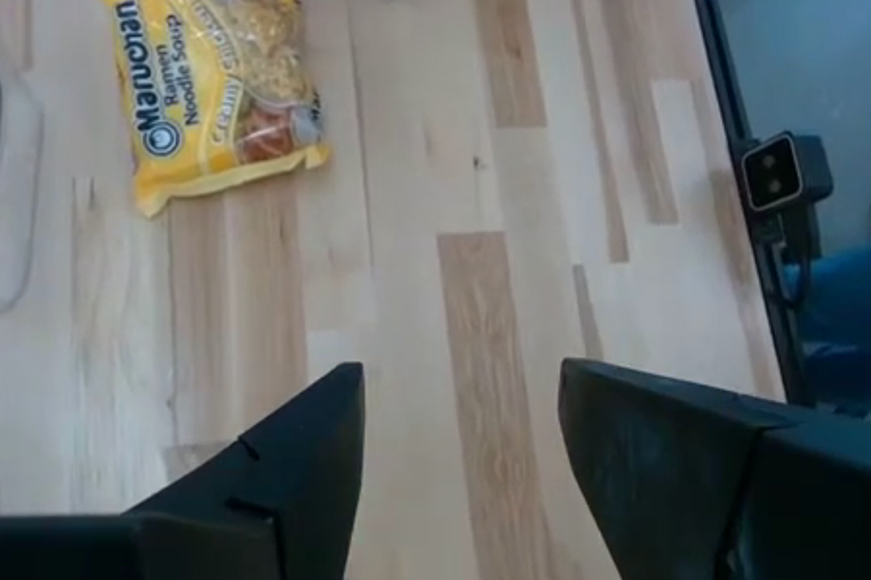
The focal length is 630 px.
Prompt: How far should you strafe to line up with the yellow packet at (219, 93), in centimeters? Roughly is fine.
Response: 12 cm left

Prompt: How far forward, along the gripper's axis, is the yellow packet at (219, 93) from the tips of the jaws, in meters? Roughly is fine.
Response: 0.29 m

